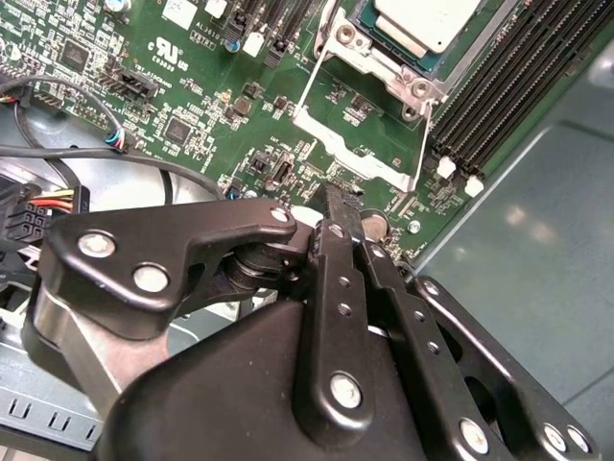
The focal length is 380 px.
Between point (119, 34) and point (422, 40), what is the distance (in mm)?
145

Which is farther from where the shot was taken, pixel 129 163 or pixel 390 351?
pixel 129 163

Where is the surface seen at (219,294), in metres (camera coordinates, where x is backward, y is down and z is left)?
(-0.106, 0.018, 0.024)

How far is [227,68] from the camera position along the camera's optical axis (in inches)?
7.46

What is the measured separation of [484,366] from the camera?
0.330ft

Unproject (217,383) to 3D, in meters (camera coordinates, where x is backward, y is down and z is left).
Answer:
(-0.061, 0.025, 0.014)

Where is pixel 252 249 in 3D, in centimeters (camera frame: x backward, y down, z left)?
(-10.8, 0.6, 1.5)

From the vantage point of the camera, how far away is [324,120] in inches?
7.97

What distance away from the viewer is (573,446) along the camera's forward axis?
8.1 centimetres

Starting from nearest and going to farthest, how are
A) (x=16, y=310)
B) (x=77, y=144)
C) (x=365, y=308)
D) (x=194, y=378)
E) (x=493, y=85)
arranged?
1. (x=194, y=378)
2. (x=365, y=308)
3. (x=16, y=310)
4. (x=493, y=85)
5. (x=77, y=144)

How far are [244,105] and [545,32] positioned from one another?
152 millimetres

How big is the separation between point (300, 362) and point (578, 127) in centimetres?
18.9

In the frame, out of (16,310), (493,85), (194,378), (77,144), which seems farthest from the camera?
(77,144)

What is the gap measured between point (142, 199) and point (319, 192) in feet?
0.418

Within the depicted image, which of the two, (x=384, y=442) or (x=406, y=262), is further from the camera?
(x=406, y=262)

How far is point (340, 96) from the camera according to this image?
0.647 feet

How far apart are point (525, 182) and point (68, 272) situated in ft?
0.675

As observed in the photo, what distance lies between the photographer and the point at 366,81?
19.4cm

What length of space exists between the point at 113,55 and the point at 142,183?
73mm

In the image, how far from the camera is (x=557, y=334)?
0.142 meters

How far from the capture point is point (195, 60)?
18.7 cm

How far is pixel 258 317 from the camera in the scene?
0.081m

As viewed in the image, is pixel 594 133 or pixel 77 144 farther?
pixel 77 144
